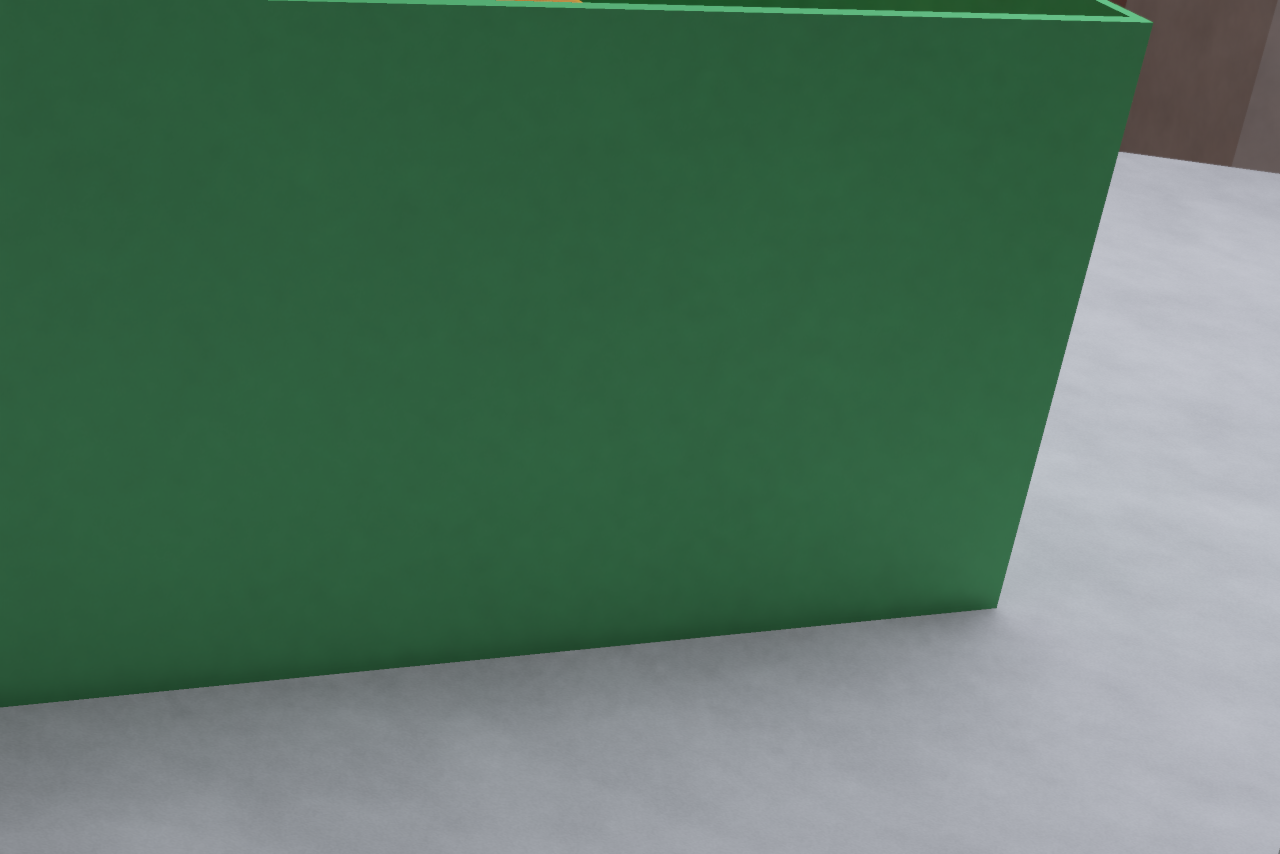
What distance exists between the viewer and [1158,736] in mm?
1039

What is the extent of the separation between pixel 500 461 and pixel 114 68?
16.2 centimetres

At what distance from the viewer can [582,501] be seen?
99.0 cm

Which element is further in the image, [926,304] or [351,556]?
[926,304]

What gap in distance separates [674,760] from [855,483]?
0.118 metres

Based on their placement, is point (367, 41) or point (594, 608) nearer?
point (367, 41)

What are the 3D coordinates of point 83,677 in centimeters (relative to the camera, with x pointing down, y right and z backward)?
(5.8, -12.8, -91.8)

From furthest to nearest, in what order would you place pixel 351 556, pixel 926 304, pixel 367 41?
pixel 926 304 > pixel 351 556 > pixel 367 41

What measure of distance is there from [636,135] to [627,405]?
0.239 feet

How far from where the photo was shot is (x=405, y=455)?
3.114 ft

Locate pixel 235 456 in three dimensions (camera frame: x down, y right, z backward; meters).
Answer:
(0.007, -0.093, -0.919)

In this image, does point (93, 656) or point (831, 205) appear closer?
point (93, 656)

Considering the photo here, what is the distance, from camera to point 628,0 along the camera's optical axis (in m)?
1.209

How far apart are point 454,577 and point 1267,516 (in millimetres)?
342

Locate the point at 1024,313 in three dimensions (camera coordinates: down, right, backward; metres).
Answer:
(-0.030, 0.102, -1.058)

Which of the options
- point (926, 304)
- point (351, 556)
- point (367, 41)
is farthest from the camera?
point (926, 304)

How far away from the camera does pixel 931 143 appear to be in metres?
1.011

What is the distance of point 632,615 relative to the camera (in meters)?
1.016

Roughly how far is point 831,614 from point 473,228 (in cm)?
18.3

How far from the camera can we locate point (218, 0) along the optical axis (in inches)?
34.05

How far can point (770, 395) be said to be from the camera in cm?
101.4

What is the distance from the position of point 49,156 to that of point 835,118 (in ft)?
0.725

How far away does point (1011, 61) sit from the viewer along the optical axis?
3.335 feet
